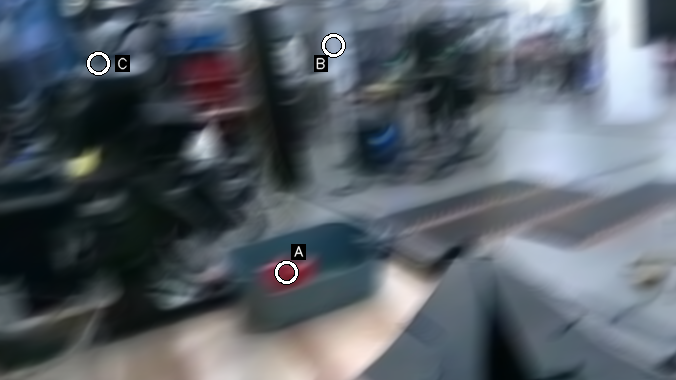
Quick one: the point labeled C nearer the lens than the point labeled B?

yes

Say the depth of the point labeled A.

approximately 0.73 m

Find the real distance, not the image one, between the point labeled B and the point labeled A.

approximately 5.65 m

